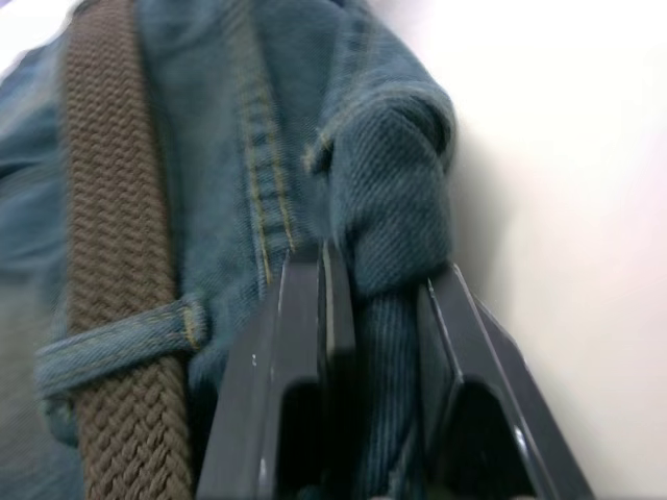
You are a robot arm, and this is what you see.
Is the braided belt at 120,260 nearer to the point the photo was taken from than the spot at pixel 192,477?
No.
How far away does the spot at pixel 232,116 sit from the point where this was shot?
Roughly 12.0 cm.
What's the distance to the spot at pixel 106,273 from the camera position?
I'd say 10.4 cm.
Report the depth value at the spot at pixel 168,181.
12.2 cm from the camera.
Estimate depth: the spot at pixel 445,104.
Approximately 8.6 cm.
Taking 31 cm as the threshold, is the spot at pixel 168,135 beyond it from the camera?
No.
